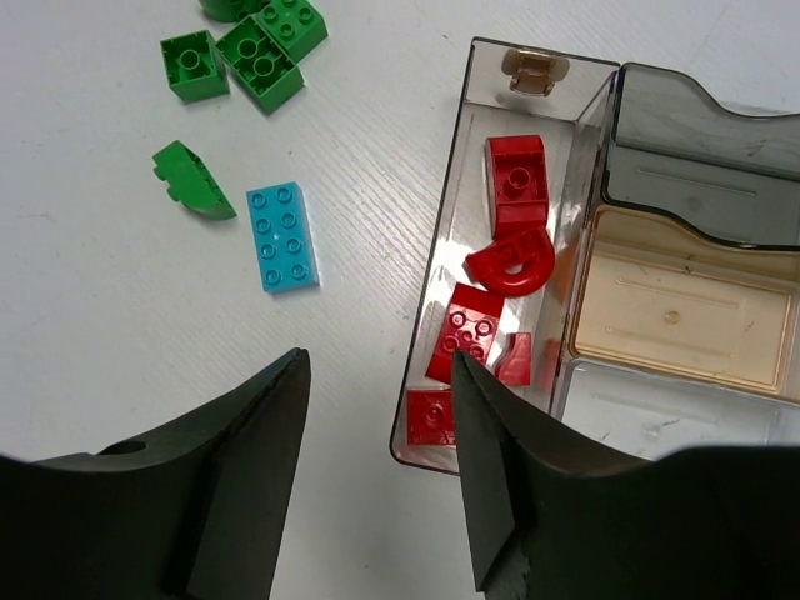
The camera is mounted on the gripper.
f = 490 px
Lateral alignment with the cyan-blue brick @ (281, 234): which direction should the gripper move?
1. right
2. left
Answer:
2
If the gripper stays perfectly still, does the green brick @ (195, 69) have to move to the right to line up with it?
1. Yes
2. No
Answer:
1
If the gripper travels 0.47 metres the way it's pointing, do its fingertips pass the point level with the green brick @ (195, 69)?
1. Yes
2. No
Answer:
1
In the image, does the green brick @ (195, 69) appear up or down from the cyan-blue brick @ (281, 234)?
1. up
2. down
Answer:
1
